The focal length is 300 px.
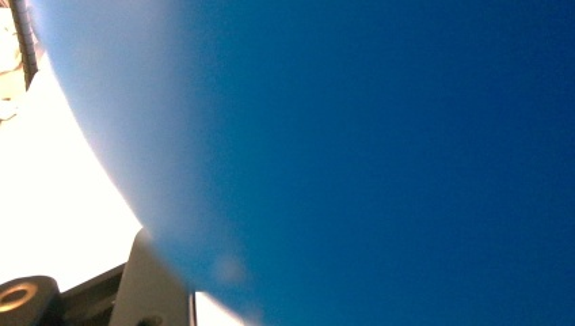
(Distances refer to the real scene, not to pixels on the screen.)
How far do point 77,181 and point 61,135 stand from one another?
0.186 ft

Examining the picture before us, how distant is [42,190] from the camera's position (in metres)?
0.191

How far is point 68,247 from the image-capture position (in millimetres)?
165

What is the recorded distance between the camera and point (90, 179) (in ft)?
0.646

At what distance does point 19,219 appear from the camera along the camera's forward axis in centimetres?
17.8

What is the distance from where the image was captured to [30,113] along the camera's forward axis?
0.245 metres

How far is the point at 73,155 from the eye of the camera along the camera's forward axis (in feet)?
0.694

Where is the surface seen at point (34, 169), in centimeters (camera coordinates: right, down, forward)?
(-17.6, 0.4, 20.4)

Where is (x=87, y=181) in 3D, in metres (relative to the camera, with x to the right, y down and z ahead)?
(-0.134, 0.012, 0.196)

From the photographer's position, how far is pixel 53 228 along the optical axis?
173 mm

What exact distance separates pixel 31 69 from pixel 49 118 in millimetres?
91

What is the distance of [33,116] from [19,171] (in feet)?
0.212

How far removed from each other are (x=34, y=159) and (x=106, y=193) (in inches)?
2.79

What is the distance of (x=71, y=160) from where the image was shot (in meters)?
0.208

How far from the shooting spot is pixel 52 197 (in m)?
0.188

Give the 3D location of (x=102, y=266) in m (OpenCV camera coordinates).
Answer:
(-0.099, 0.056, 0.157)
